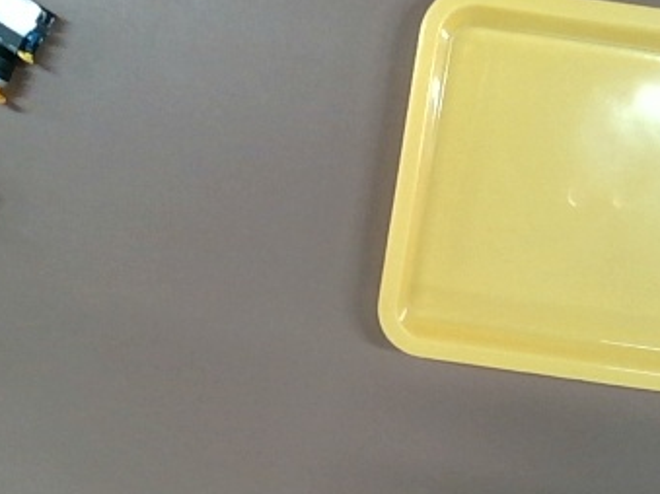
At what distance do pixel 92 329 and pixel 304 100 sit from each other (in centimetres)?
24.1

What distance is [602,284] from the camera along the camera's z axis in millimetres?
570

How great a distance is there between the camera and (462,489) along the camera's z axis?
0.590m

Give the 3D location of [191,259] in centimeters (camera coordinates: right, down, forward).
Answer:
(-10.6, 1.0, 57.6)

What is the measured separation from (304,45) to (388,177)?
113 mm

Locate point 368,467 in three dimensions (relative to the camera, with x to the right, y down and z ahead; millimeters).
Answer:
(31, 176, 590)

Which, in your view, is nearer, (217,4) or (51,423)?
(217,4)

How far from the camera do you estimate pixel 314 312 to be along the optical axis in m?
0.577

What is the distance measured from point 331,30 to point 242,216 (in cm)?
15.1

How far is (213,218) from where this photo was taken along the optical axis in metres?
0.571

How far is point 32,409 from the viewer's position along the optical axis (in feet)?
1.945

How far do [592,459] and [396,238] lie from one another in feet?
0.792

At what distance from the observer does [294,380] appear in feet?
1.915

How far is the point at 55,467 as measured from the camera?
1.962 feet

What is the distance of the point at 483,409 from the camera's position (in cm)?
58.1

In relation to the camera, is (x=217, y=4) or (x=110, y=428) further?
(x=110, y=428)

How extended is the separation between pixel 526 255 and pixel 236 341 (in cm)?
23.0

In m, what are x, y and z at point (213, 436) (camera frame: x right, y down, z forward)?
(-0.093, 0.152, 0.591)

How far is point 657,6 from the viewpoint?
0.543m

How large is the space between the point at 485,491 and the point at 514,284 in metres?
0.167
